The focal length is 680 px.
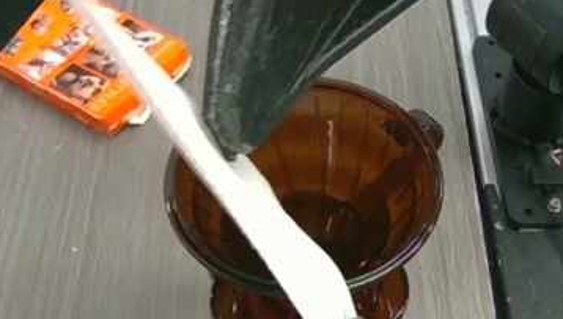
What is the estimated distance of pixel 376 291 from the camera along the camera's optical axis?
0.913 feet

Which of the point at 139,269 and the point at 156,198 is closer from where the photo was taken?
the point at 139,269

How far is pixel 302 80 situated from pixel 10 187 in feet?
1.426

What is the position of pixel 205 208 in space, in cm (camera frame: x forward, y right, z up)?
(27.9, -3.0, -2.0)

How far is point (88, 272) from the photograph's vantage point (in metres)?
0.476

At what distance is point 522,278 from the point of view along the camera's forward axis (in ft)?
1.503

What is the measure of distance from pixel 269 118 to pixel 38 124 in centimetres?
46.6

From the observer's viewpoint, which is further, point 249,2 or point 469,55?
point 469,55

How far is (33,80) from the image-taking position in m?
0.559

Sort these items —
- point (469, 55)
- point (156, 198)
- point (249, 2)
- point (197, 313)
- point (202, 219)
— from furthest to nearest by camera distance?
1. point (469, 55)
2. point (156, 198)
3. point (197, 313)
4. point (202, 219)
5. point (249, 2)

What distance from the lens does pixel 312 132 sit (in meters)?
0.305

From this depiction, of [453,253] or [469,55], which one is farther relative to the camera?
[469,55]

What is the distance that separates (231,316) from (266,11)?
7.38 inches

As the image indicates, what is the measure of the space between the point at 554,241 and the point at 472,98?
0.149 metres

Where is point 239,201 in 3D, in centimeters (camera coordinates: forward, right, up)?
(12.4, -0.7, -0.8)

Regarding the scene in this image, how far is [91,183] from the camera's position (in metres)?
0.525

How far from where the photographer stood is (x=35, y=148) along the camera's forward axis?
1.794 ft

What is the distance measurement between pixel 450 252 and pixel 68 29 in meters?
0.359

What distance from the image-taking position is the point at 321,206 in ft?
1.054

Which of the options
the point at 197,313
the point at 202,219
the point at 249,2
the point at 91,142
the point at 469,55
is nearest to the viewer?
the point at 249,2

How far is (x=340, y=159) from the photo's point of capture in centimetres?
30.9

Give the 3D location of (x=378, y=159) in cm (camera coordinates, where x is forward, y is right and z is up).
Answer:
(29.7, 4.3, 0.0)

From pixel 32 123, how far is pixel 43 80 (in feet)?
0.114
